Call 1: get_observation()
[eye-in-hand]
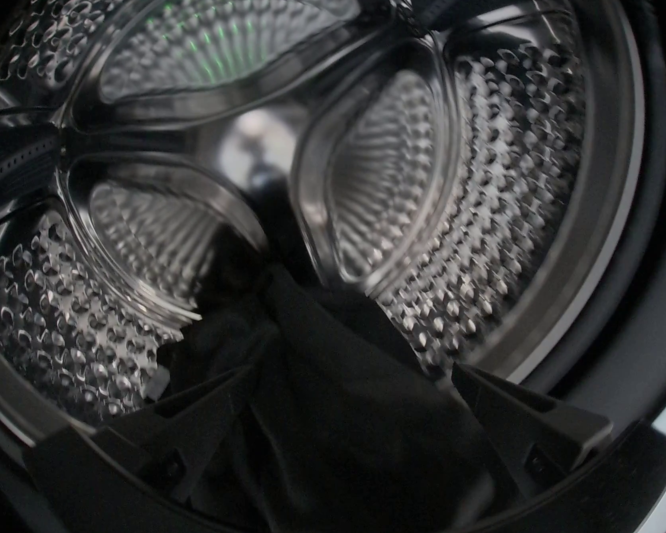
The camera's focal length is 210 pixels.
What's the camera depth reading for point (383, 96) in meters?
0.189 metres.

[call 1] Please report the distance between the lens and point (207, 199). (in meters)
0.186 metres.

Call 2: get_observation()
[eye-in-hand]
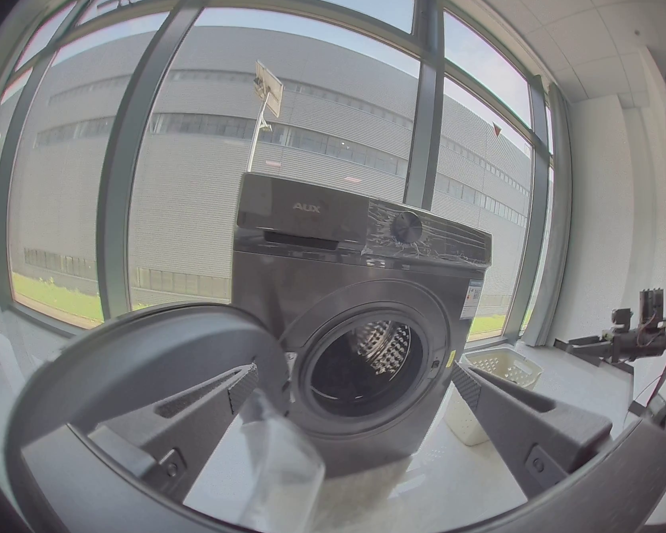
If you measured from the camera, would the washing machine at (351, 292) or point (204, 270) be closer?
The washing machine at (351, 292).

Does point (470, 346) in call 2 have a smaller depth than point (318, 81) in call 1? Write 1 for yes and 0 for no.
0

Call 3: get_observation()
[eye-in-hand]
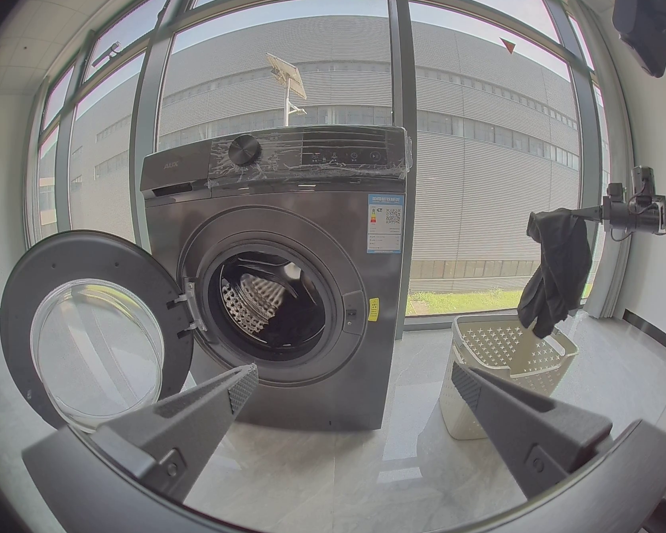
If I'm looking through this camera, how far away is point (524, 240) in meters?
0.940 metres.

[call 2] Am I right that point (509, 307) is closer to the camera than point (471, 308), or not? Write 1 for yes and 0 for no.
0

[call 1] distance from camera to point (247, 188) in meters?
0.189 metres.

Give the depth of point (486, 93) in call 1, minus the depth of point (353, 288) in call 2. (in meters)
-0.225 metres.

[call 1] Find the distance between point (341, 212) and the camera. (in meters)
0.248 metres.

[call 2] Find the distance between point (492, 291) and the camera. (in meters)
1.450 metres.

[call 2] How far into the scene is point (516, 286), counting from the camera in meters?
1.535 metres.

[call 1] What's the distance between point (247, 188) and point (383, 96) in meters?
0.181 metres.

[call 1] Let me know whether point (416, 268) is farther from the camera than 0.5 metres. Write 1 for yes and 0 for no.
0

